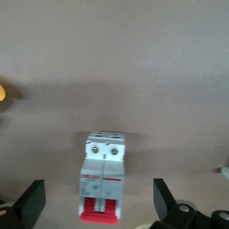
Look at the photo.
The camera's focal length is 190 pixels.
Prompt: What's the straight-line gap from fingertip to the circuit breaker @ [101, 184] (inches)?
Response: It's 0.5 in.

